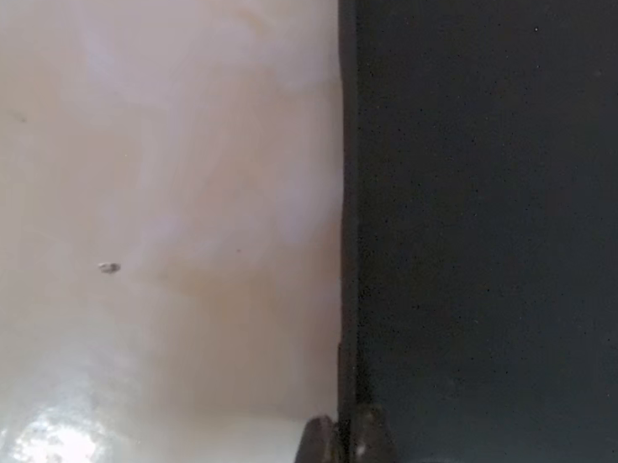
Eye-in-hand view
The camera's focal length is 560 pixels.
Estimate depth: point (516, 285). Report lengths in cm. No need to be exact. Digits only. 11
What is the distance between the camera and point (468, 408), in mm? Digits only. 109
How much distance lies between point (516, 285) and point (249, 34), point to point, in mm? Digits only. 65
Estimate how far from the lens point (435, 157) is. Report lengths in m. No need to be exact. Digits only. 0.10
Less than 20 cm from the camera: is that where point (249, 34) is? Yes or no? Yes
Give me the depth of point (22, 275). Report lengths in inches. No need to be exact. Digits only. 4
